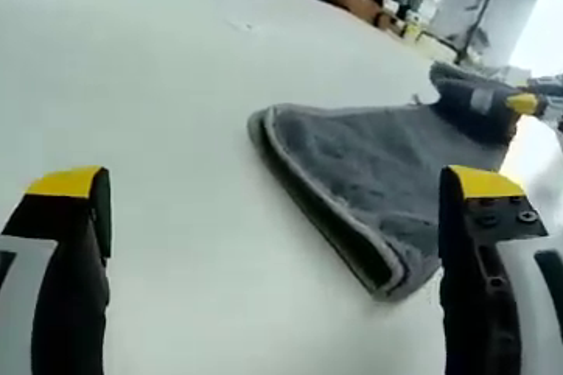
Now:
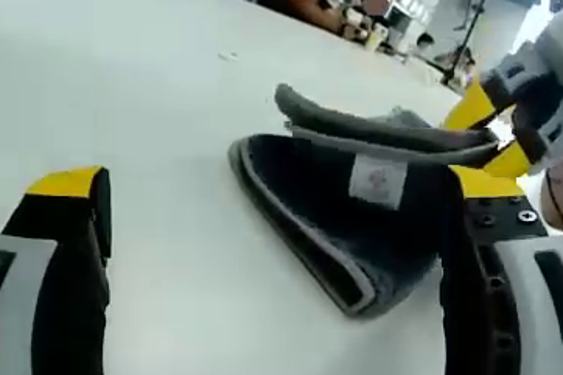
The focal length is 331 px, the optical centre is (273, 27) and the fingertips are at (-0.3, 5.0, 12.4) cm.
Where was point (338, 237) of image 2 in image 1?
[365, 211]
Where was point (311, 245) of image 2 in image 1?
[337, 220]
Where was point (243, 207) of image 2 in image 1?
[263, 180]
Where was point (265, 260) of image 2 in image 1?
[287, 237]
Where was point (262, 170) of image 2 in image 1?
[285, 140]
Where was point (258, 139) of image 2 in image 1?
[283, 108]
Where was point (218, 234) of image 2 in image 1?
[238, 210]
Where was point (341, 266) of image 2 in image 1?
[369, 243]
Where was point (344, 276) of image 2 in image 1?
[372, 253]
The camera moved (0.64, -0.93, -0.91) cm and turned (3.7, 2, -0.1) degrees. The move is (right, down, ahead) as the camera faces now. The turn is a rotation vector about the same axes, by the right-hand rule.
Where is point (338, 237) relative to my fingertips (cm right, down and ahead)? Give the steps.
Match in image 1: (365, 211)
Lens distortion: too large to triangulate
Depth ~ 15.7 cm
Right of the camera ~ 3.7 cm
Down from the camera ~ 11.8 cm
From the fingertips = (right, down, depth) - fingertips = (3.7, 11.8, 15.7) - (-0.3, 5.0, 12.4) = (4.0, 6.8, 3.3) cm
Between the fingers? no
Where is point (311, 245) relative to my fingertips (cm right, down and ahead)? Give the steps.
Match in image 1: (337, 220)
Lens distortion: too large to triangulate
Depth ~ 15.5 cm
Right of the camera ~ 2.2 cm
Down from the camera ~ 12.1 cm
From the fingertips = (right, down, depth) - fingertips = (2.2, 12.1, 15.5) - (-0.3, 5.0, 12.4) = (2.5, 7.1, 3.1) cm
Between the fingers? no
